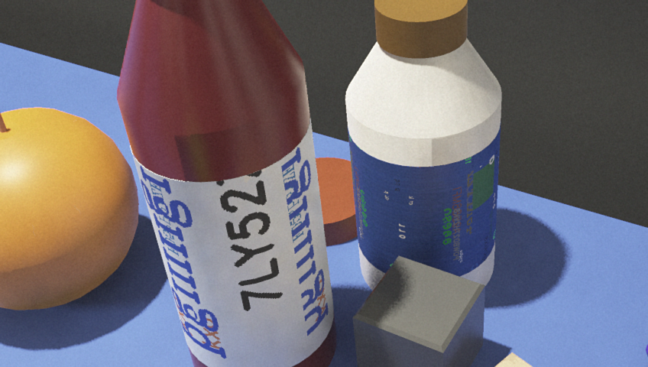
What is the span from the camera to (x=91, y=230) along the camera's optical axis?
31.1 centimetres

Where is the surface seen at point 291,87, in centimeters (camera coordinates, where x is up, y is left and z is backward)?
(2.7, 0.9, -23.8)

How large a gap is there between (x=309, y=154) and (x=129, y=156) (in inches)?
7.55

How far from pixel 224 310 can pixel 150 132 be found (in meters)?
0.068

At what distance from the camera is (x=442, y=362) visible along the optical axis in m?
0.273

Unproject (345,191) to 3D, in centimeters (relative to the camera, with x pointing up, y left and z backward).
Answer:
(-0.3, -0.9, -36.7)

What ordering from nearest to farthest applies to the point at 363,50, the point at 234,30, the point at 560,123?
the point at 234,30, the point at 560,123, the point at 363,50

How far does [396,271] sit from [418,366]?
0.035 meters

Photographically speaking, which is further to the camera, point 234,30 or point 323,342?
point 323,342

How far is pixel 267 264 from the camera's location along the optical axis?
261 mm

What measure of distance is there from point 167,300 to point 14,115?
9.3cm

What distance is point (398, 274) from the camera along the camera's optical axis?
0.296 meters

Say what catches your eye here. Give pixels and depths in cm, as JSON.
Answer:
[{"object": "bottle", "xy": [425, 144], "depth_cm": 27.8}]

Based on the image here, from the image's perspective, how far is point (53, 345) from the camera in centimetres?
33.0

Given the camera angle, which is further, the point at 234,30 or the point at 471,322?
the point at 471,322

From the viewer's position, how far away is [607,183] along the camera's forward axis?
20.74 inches

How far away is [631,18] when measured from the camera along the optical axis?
1.498 ft

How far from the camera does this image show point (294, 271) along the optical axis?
0.883ft
